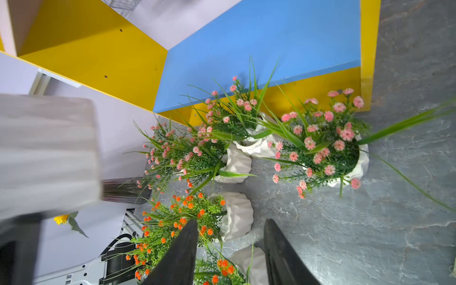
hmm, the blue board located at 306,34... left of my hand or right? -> right
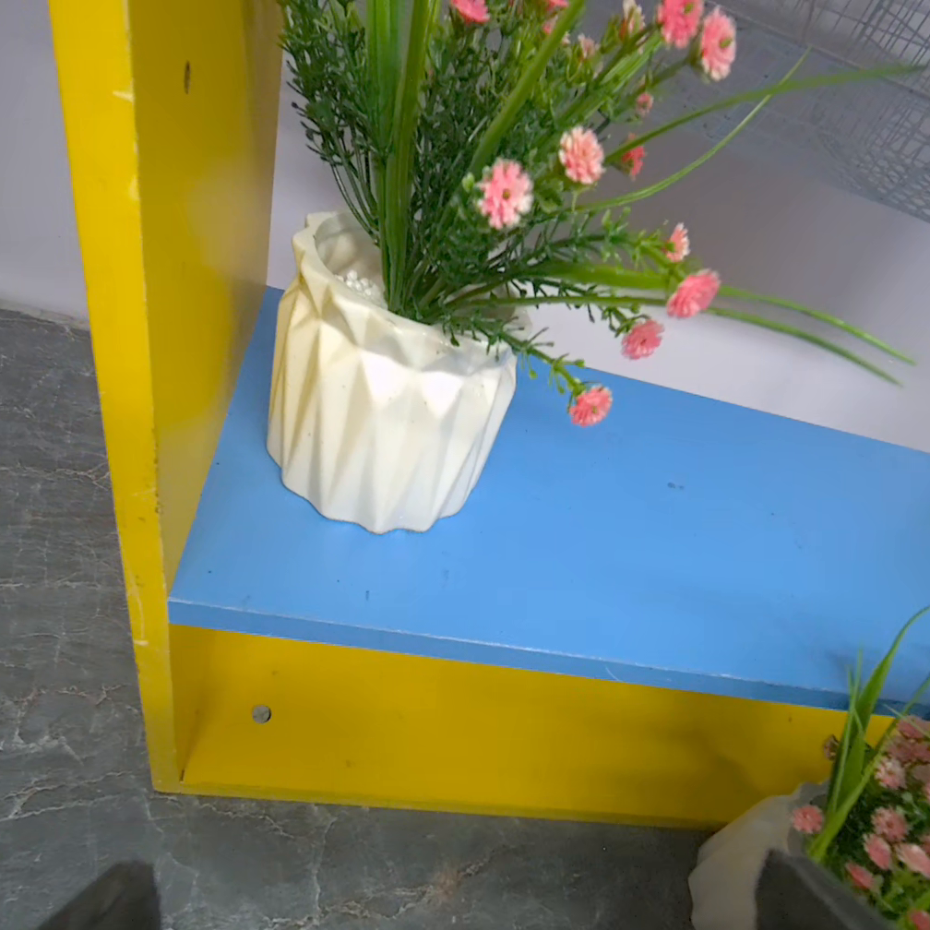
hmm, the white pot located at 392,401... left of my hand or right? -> left
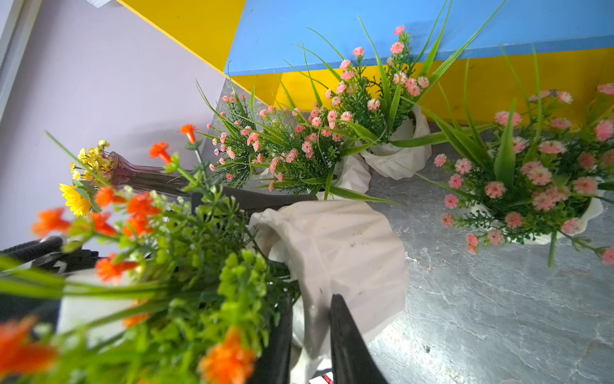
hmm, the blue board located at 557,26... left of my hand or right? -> right
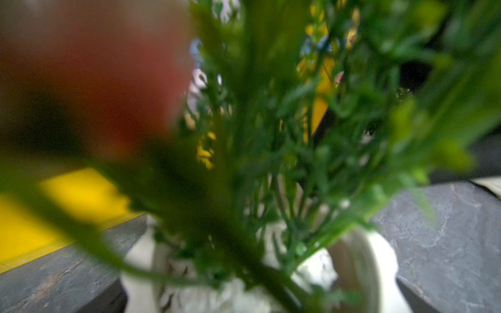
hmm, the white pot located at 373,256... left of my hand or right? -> right
